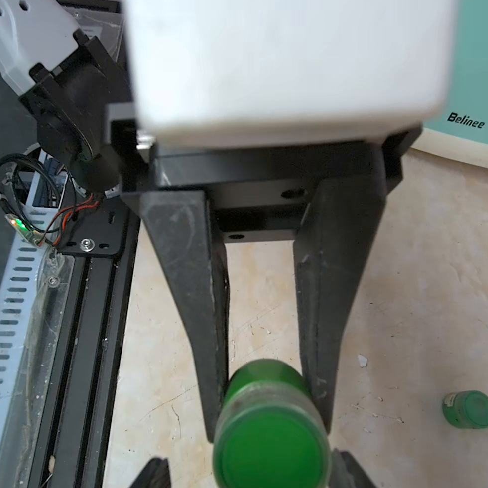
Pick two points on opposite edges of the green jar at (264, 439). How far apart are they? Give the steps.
True size: about 3.1 cm
Opposite edges: (214, 439), (327, 439)
Apparent size = 327 - 214 = 113 px
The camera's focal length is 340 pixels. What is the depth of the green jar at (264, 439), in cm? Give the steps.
Distance from the camera = focal length * true size / apparent size = 340 * 3.1 / 113 = 9.3 cm
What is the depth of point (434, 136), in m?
0.443
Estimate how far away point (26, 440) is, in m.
0.308
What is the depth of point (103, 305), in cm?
36.3
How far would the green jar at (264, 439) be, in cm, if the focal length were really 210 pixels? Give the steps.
Distance from the camera = focal length * true size / apparent size = 210 * 3.1 / 113 = 5.8 cm
